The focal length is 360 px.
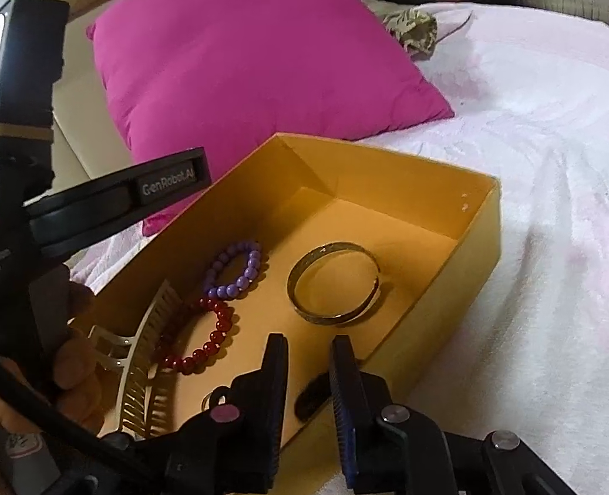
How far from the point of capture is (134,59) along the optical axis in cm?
34.0

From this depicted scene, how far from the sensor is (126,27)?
349 millimetres

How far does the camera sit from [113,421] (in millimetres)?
213

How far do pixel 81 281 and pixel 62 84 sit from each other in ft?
1.02

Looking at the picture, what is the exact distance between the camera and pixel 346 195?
0.942 ft

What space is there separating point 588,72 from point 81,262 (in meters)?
0.69

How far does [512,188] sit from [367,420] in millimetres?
240

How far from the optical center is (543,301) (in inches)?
6.73

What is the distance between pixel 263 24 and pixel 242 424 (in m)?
0.39

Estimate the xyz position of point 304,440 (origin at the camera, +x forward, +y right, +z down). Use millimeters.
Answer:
(119, 0, 70)

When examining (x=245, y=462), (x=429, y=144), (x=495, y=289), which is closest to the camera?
(x=245, y=462)

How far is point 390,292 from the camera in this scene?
0.699 ft

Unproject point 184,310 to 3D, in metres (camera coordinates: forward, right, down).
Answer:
(0.267, -0.093, 0.049)

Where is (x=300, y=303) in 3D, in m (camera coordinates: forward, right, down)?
(0.231, -0.003, 0.036)

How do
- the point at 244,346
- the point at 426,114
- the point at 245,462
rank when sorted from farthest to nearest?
the point at 426,114, the point at 244,346, the point at 245,462

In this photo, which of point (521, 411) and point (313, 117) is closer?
point (521, 411)

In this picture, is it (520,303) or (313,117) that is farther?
(313,117)

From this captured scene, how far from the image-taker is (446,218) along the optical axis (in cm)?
21.3

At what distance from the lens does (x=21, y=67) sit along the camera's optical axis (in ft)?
0.25

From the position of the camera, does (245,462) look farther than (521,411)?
No

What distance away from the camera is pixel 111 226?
103 millimetres

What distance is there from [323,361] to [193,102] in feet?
0.91

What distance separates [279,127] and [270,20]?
13.5 centimetres
